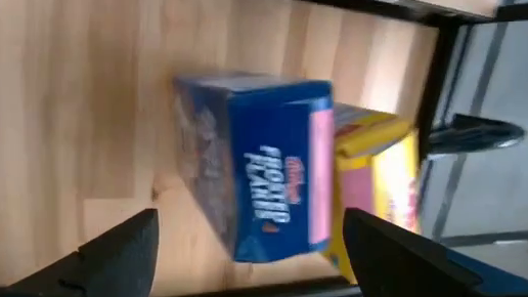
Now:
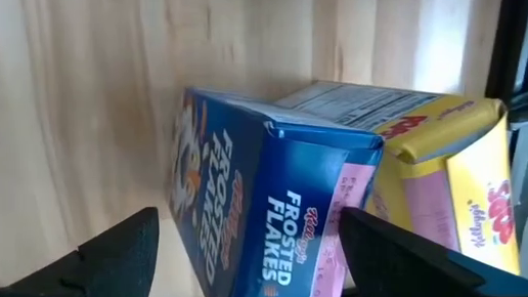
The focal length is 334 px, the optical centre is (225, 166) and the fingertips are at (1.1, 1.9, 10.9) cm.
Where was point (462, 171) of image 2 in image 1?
[381, 167]
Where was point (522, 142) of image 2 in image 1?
[438, 174]
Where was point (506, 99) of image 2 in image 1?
[424, 131]
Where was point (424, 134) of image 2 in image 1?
[357, 138]
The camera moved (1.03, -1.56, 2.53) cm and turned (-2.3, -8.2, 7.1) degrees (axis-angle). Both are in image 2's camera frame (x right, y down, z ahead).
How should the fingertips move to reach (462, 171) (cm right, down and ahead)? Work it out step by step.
Match in image 1: (381, 167)
Lens distortion: small
Corrected for the turn = (381, 167) rotated by (2.3, 8.2, -7.1) degrees = (442, 129)
Disparity in y = 129 - 171 = -42 px
Pixels from centre = 129 - 166 = -37 px
Depth = (focal length * move down - pixels from centre * move ahead) / disparity = (334 * (-1.56) - (-37) * 2.53) / (-42) = (-521.04 - (-93.61)) / (-42) = -427.43 / (-42) = 10.2 cm
Right of the camera = (x - centre x) * depth / focal length = (462 - 225) * 10.2 / 334 = 7.2 cm
Down from the camera = (y - centre y) * depth / focal length = (171 - 166) * 10.2 / 334 = 0.2 cm
Offset = (right, down, depth) - fingertips = (7.2, 0.2, 10.2) - (1.1, 1.9, 10.9) = (6.1, -1.7, -0.7) cm
Between the fingers? no
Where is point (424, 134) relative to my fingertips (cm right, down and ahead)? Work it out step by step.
Match in image 1: (357, 138)
Lens distortion: small
Corrected for the turn = (357, 138) rotated by (2.3, 8.2, -7.1) degrees = (411, 102)
Disparity in y = 102 - 134 = -32 px
Pixels from centre = 102 - 166 = -64 px
Depth = (focal length * move down - pixels from centre * move ahead) / disparity = (334 * (-1.56) - (-64) * 2.53) / (-32) = (-521.04 - (-161.92)) / (-32) = -359.12 / (-32) = 11.2 cm
Right of the camera = (x - centre x) * depth / focal length = (424 - 225) * 11.2 / 334 = 6.7 cm
Down from the camera = (y - centre y) * depth / focal length = (134 - 166) * 11.2 / 334 = -1.1 cm
Offset = (right, down, depth) - fingertips = (6.7, -1.1, 11.2) - (1.1, 1.9, 10.9) = (5.6, -3.0, 0.3) cm
Between the fingers? no
